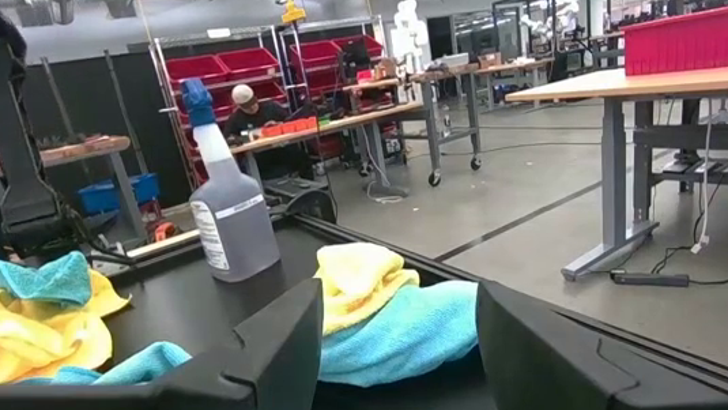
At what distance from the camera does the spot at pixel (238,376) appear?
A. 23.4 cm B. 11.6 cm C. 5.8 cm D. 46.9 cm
C
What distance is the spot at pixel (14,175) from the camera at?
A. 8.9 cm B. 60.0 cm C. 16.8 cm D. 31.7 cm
B
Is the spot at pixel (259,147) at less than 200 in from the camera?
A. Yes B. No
A
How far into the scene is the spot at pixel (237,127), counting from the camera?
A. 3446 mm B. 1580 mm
A
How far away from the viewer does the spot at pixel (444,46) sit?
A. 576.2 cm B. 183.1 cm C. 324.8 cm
A
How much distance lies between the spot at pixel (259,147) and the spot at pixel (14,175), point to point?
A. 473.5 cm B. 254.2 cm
B
